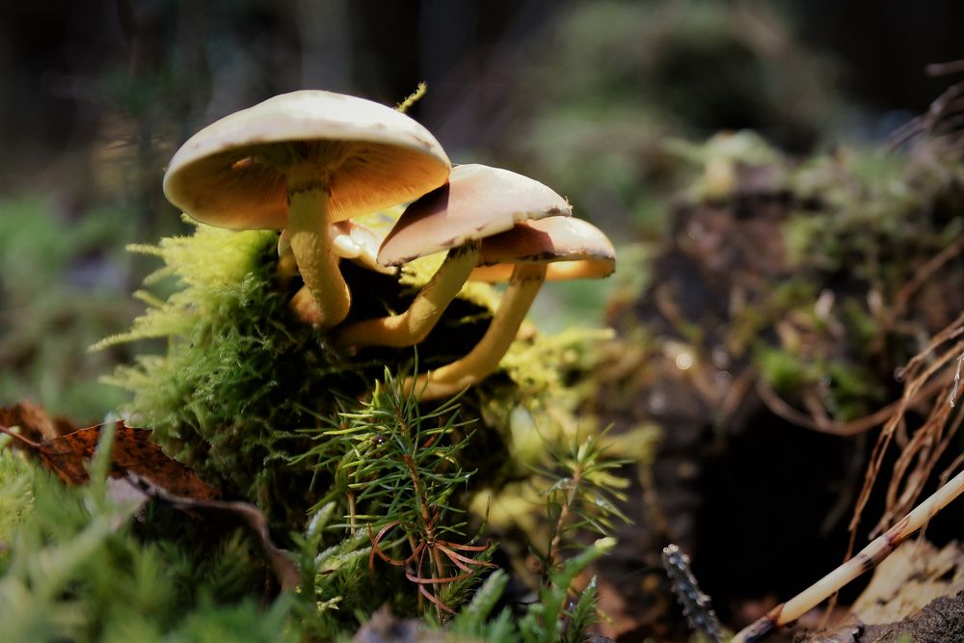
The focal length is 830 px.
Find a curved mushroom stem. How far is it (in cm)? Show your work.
Pixel: (316, 246)
Opposite edges: (299, 165), (332, 325)
Size in the image = sqrt((332 - 299)^2 + (325 - 165)^2) = 163 px
Real size: about 2.6 cm
Distance = focal length * real size / size in the image = 830 * 2.6 / 163 = 13.2 cm
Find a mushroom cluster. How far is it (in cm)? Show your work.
Pixel: (368, 175)
Opposite edges: (183, 145), (603, 276)
Size in the image = sqrt((603 - 183)^2 + (276 - 145)^2) = 440 px
Real size: about 7.1 cm
Distance = focal length * real size / size in the image = 830 * 7.1 / 440 = 13.4 cm
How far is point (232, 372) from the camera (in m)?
0.140
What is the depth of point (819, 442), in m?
0.207
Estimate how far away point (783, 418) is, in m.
0.212
